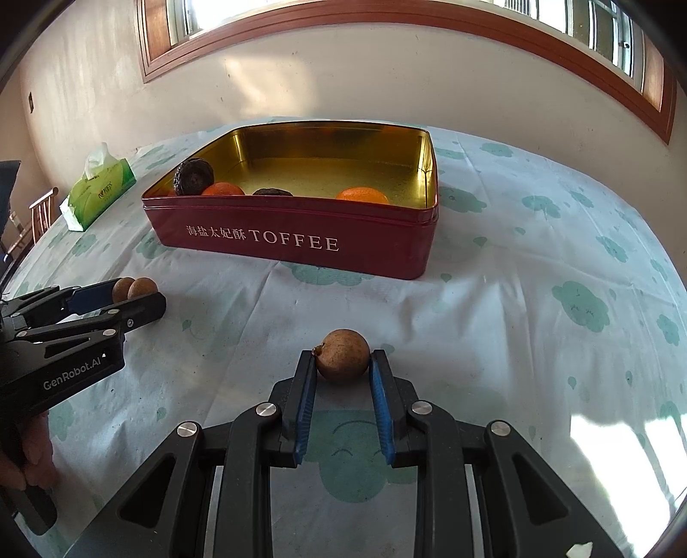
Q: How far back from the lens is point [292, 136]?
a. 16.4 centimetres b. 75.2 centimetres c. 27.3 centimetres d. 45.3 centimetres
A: c
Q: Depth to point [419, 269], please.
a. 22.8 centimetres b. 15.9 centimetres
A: b
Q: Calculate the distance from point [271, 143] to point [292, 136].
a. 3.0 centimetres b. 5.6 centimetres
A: a
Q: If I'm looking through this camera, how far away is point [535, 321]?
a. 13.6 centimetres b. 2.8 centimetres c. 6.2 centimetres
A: a
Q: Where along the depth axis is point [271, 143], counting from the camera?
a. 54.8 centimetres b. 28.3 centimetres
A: b
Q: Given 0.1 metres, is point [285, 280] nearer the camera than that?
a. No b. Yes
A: a
